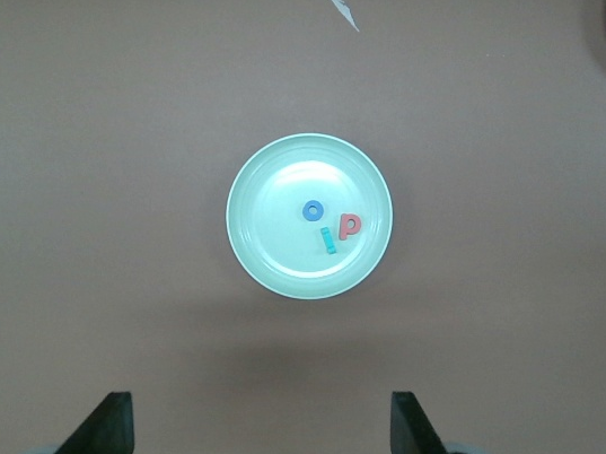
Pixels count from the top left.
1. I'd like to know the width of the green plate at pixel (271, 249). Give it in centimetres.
19.8 centimetres
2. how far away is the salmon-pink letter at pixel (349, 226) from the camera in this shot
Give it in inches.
21.2 inches
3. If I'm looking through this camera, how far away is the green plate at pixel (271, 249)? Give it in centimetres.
54.1 centimetres
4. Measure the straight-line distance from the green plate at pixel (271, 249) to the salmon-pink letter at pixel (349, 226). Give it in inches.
3.9 inches
